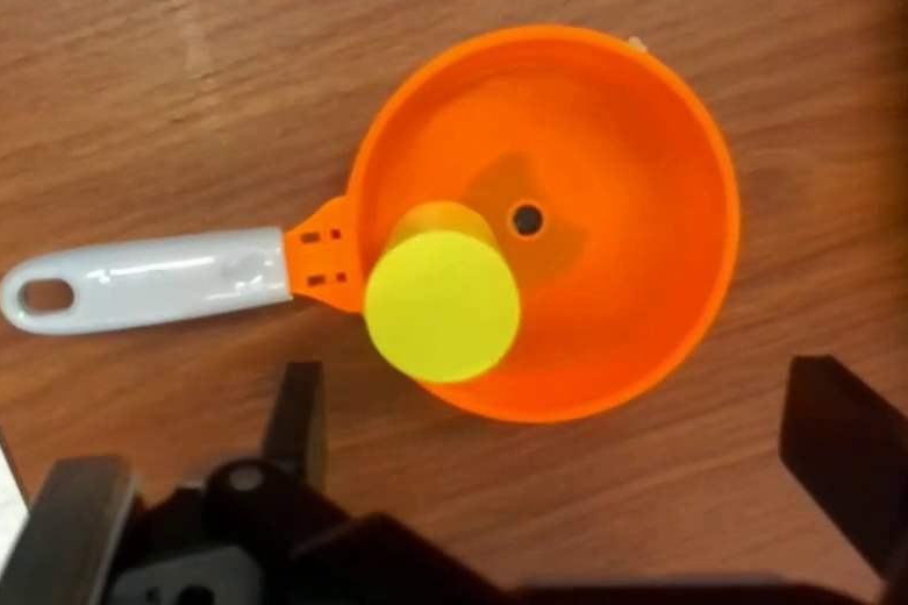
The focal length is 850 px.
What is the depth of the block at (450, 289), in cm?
15.8
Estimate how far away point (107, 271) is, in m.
0.186
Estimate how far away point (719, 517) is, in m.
0.242
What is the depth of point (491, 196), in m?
0.213
